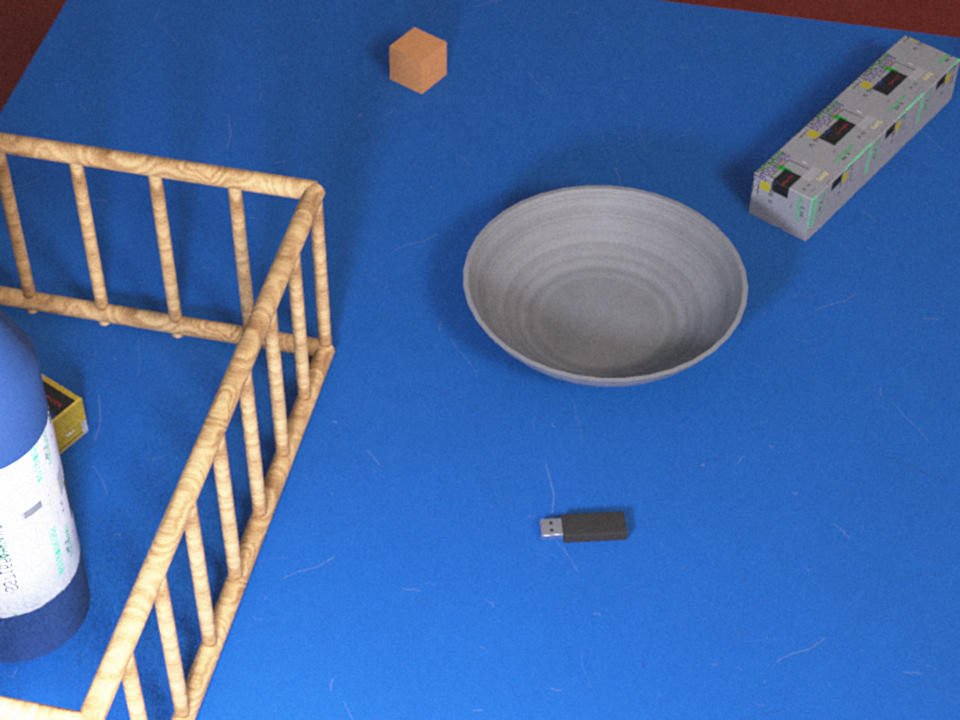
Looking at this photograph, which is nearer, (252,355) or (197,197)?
(252,355)

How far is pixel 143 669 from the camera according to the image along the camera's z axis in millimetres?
1021

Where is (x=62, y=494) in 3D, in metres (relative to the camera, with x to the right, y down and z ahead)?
(-0.212, 0.068, 0.978)

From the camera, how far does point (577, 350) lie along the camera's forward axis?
118.3 cm

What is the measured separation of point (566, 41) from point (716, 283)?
0.957ft

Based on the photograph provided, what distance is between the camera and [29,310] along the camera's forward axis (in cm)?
120.4

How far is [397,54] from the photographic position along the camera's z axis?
1353 millimetres

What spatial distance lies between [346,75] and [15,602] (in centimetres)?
52.8

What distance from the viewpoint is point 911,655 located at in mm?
1032

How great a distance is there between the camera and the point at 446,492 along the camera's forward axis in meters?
1.11

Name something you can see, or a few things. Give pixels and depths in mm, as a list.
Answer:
- bowl (605,285): 1223 mm
- USB stick (585,527): 1082 mm

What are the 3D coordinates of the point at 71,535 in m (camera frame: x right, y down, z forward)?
(-0.212, 0.091, 1.001)

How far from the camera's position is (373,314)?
1.21 meters

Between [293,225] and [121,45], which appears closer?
[293,225]

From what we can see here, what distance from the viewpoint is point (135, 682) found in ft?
2.91

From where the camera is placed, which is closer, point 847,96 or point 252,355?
point 252,355

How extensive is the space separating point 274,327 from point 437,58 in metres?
0.39

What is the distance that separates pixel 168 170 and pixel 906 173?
51.5cm
